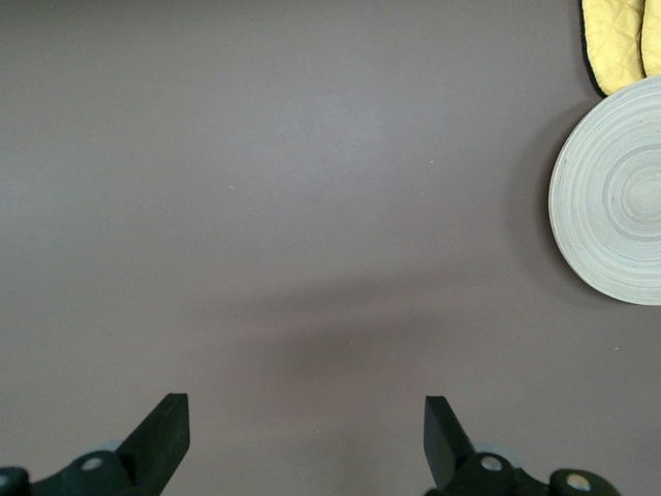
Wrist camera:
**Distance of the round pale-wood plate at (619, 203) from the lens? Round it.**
~53 centimeters.

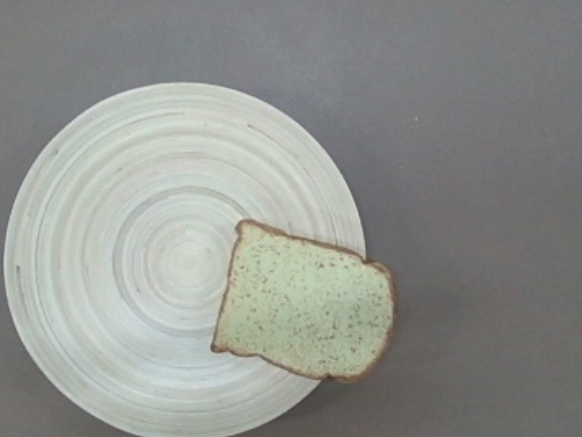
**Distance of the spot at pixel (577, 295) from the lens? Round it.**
~56 centimeters.

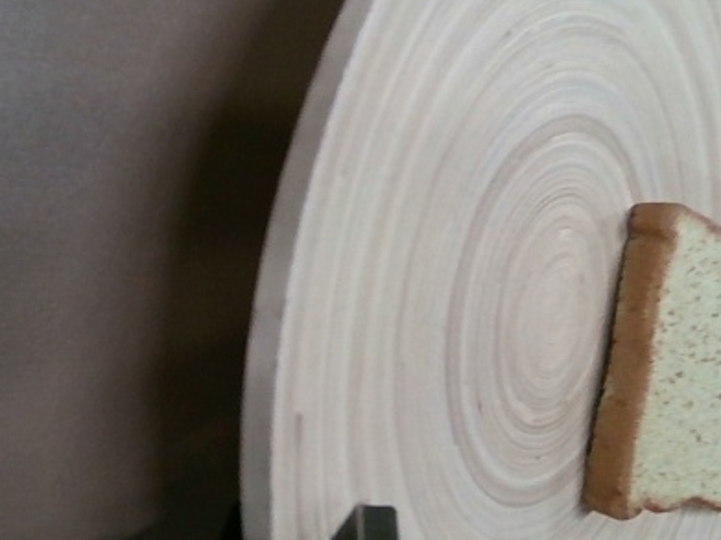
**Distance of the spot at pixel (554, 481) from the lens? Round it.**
~25 centimeters.

